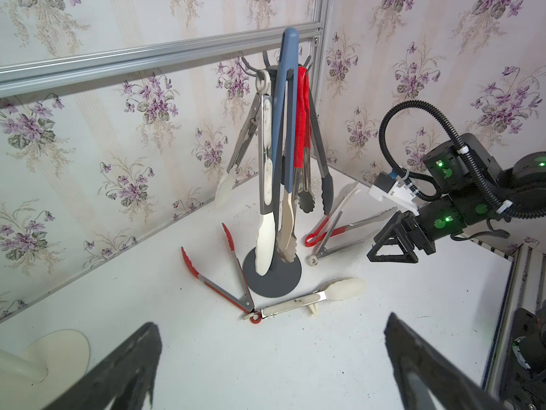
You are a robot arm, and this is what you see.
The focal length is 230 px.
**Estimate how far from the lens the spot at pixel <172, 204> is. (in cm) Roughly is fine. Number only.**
66

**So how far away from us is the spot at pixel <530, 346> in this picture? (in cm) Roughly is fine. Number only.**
41

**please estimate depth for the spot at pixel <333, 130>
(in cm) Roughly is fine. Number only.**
89

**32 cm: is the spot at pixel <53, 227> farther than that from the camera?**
Yes

